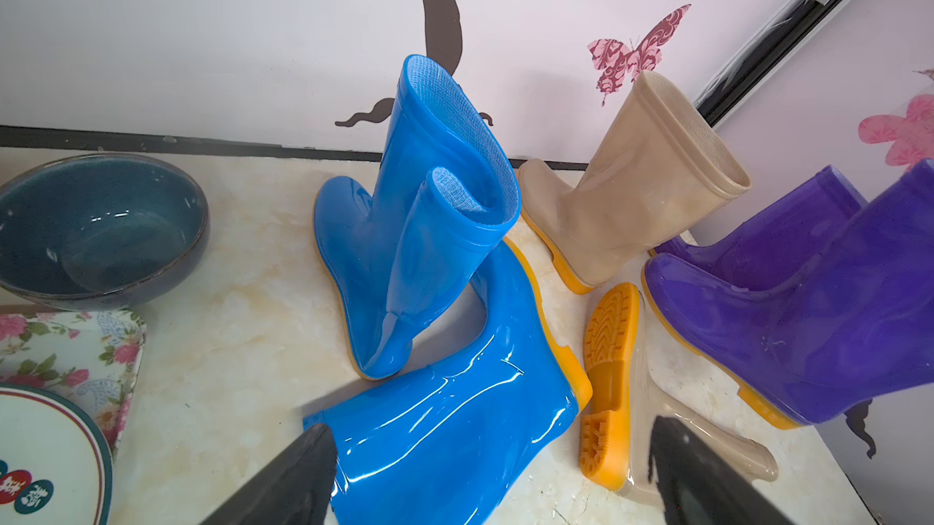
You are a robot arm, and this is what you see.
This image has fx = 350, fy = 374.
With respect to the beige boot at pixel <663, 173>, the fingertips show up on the left side of the frame.
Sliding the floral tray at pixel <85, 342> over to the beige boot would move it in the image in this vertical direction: up.
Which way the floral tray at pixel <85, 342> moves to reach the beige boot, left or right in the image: right.
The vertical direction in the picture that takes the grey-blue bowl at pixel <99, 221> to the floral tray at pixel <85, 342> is down.
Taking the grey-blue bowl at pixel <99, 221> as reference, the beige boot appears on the right side in the photo.
